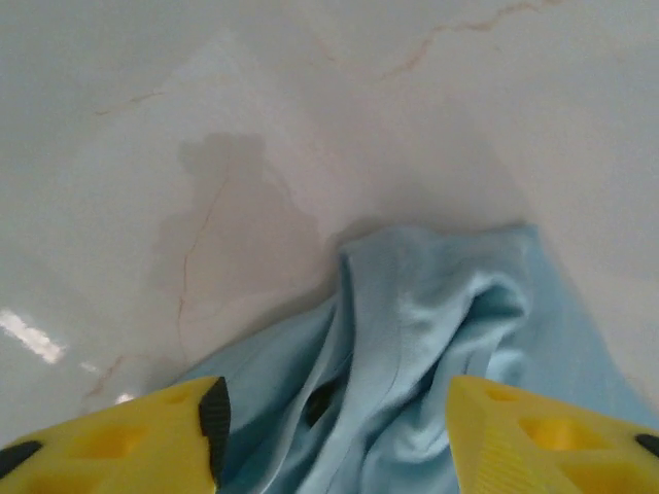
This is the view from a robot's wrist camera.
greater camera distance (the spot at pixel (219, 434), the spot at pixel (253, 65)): the spot at pixel (253, 65)
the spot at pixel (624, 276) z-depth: 22.0 cm
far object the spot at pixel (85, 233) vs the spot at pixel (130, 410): the spot at pixel (85, 233)
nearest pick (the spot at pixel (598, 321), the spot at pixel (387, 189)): the spot at pixel (387, 189)
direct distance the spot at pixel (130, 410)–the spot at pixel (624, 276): 24.6 cm
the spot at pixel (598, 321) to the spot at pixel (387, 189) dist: 14.7 cm
